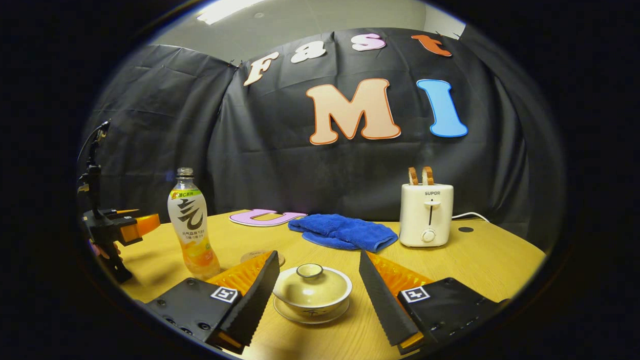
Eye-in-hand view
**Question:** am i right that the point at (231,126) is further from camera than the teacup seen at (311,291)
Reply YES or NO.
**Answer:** YES.

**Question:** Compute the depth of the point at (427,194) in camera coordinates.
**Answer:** About 0.311 meters.

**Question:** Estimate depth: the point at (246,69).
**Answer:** About 0.938 meters.

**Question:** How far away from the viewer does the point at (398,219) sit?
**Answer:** About 0.593 meters.

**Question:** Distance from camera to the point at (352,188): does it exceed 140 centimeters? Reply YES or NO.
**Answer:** NO.

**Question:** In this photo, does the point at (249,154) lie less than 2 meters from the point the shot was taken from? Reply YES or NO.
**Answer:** YES.

